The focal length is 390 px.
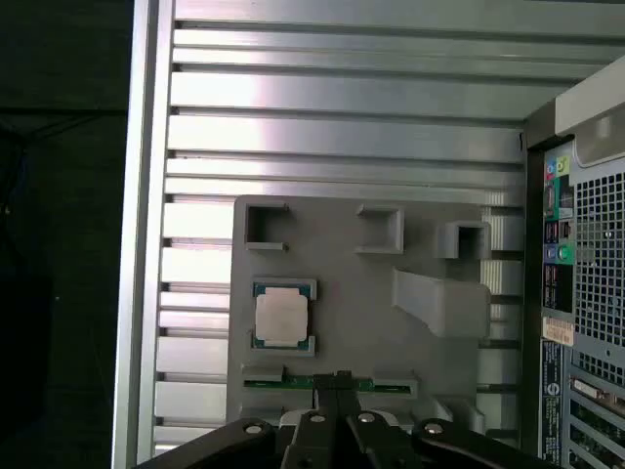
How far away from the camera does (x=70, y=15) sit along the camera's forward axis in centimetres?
120.0

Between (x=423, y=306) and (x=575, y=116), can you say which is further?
(x=575, y=116)

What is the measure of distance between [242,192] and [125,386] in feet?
0.661

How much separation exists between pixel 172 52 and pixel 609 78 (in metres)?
0.341

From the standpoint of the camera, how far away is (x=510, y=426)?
342mm

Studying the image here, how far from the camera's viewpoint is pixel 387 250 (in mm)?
300

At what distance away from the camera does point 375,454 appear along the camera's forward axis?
0.090 meters

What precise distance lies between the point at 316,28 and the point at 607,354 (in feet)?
1.132

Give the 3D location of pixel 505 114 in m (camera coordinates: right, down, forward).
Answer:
(0.177, -0.112, 0.349)

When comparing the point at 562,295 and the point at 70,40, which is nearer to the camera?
the point at 562,295

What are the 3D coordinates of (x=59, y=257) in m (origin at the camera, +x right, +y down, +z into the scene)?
(-0.779, 0.059, 1.190)

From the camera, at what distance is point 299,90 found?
350 mm

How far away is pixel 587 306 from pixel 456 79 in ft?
0.714

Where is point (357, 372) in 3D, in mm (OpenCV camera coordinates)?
(41, 117, 337)

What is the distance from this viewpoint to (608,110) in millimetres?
242

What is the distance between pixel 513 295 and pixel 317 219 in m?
0.188

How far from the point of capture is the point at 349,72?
35.1cm

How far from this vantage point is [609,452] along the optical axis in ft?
0.889

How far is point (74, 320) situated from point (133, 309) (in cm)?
103.1

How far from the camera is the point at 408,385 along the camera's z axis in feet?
1.029

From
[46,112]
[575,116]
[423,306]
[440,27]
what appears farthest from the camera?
[46,112]

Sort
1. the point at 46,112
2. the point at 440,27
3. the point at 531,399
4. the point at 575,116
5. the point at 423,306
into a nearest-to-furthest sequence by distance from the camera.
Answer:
the point at 423,306, the point at 575,116, the point at 531,399, the point at 440,27, the point at 46,112
